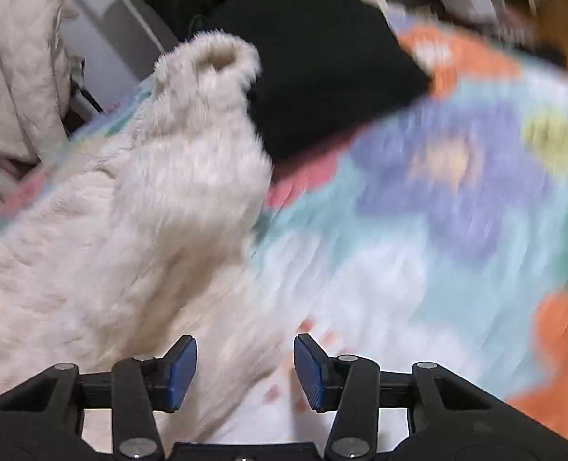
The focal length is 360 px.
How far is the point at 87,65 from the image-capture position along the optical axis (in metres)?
1.06

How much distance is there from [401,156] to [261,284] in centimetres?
13.1

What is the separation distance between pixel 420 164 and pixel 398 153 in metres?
0.02

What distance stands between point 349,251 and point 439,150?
96 mm

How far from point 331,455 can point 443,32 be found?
39.8 cm

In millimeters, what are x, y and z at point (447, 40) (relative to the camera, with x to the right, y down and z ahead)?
(167, -191, 299)

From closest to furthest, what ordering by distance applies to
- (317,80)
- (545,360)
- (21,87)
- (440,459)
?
(440,459) < (545,360) < (317,80) < (21,87)

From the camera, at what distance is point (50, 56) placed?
2.261ft

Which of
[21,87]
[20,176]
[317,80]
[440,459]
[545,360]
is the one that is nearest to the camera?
[440,459]

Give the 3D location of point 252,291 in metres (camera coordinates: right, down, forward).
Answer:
(-0.019, 0.038, 0.221)

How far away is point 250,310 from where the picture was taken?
0.687 ft

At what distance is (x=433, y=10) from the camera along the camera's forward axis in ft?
3.88

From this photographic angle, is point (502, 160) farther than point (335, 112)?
No

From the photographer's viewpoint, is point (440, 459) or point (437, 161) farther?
point (437, 161)

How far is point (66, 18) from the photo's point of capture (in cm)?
74.6

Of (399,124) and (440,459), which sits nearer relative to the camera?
(440,459)

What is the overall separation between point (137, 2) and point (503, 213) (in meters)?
1.09

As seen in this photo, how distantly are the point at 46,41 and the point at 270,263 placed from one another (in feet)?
2.84

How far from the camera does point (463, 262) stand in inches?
6.87

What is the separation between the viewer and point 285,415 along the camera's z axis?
0.531 ft

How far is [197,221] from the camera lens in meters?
0.21

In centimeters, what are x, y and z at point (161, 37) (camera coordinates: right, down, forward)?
(-35.5, -60.1, 94.9)

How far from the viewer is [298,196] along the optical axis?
26.2cm
